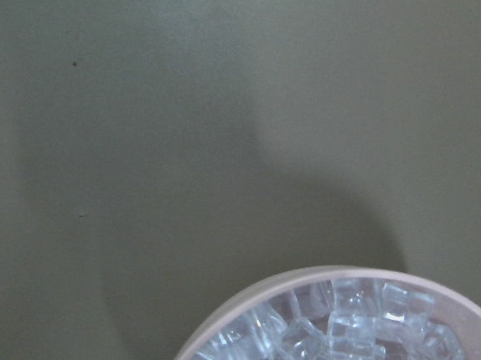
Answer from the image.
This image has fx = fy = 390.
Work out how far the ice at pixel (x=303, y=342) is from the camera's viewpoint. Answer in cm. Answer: 20.2cm
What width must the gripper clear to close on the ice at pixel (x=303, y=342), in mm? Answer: 23mm
